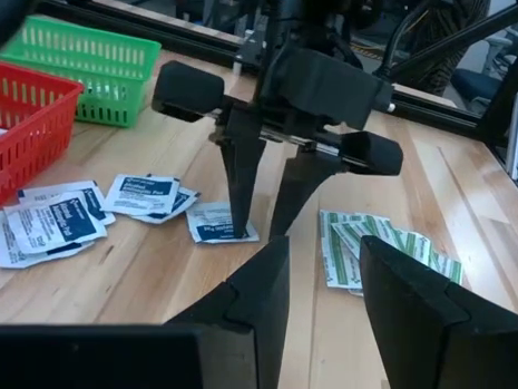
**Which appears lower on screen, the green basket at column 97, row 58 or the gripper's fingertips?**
the gripper's fingertips

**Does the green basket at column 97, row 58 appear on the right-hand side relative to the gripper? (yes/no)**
no

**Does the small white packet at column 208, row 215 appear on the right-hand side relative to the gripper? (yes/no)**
no

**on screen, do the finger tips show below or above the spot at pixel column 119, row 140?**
below

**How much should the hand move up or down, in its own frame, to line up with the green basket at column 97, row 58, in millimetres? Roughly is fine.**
up 59 millimetres

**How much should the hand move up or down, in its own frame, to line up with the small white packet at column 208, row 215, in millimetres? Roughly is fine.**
down 57 millimetres

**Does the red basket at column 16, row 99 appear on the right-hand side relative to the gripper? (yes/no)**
no

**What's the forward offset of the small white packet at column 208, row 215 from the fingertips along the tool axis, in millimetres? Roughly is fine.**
160 millimetres

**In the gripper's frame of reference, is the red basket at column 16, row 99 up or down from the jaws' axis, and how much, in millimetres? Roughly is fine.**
up 27 millimetres

